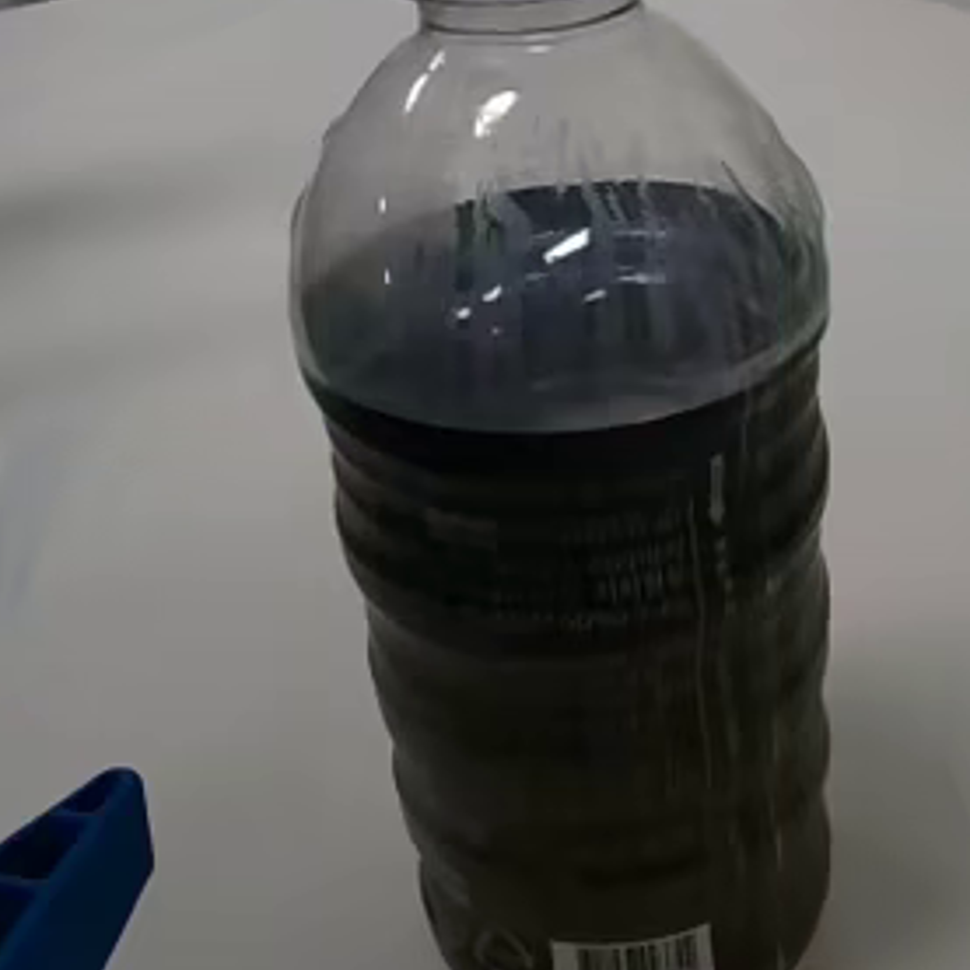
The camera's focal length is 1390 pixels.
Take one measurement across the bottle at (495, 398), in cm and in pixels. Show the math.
Actual size ≈ 6.0 cm
Edges: (317, 400), (814, 397)
Size in the image = √((814 − 317)² + (400 − 397)²) = 497 px
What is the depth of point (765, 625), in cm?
17.6
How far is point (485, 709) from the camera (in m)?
0.17
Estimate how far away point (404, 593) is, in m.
0.17
